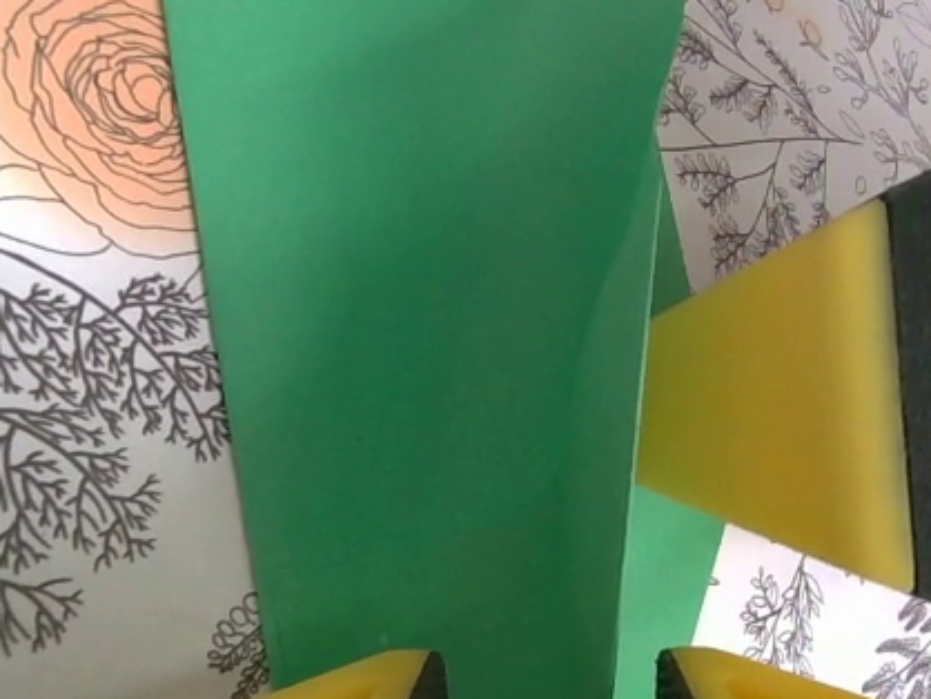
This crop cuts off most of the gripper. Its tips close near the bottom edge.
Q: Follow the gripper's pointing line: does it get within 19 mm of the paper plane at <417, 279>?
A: nope
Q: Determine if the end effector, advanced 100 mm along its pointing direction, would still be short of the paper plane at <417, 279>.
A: nope
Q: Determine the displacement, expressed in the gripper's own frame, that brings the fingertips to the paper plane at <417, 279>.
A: left: 19 mm / up: 28 mm / forward: 52 mm
